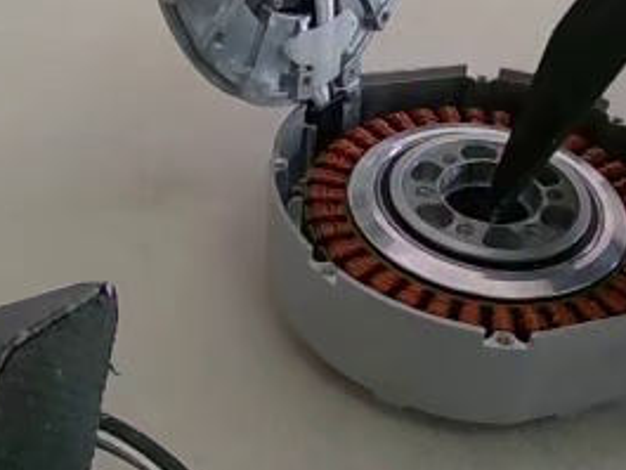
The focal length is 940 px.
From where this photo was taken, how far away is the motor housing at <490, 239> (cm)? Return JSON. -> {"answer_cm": 17.5}
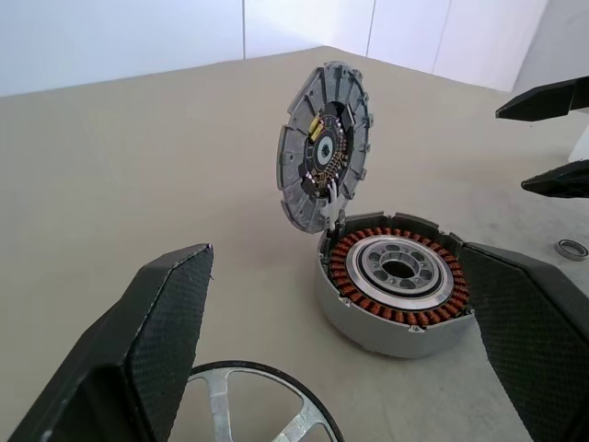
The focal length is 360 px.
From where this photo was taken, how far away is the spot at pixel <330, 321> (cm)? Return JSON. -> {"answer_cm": 18.3}
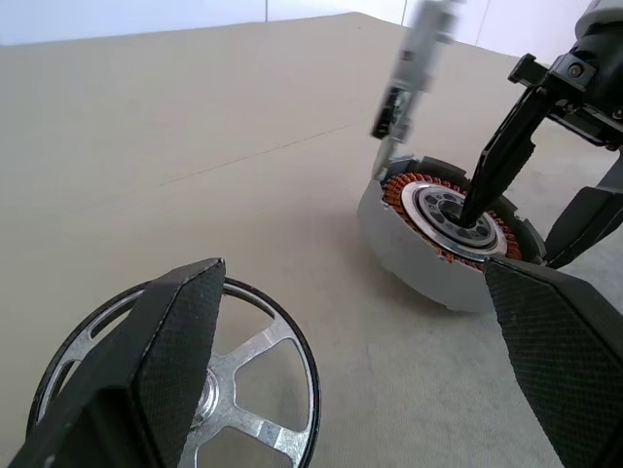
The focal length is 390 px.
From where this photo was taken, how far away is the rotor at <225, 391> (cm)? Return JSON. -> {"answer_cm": 12.2}
